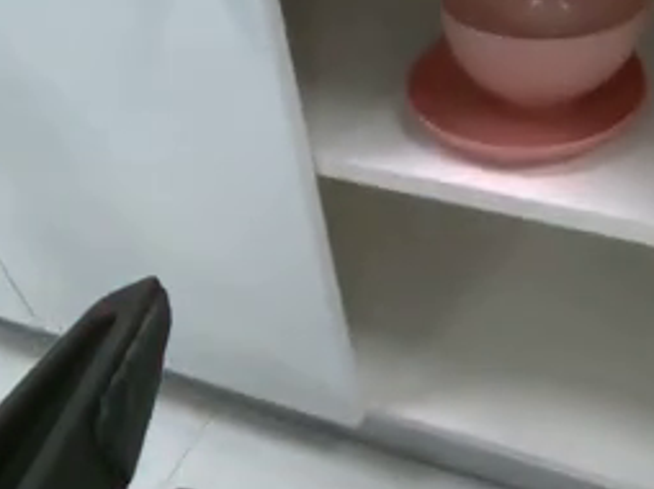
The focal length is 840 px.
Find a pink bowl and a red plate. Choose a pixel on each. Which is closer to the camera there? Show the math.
Pink bowl: at (547, 3), depth ≈ 59.6 cm
Red plate: at (505, 135), depth ≈ 54.2 cm
Depths: 54.2 < 59.6
Closer: red plate
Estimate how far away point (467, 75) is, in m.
0.58
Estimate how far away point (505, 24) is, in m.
0.60
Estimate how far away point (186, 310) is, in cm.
74.0
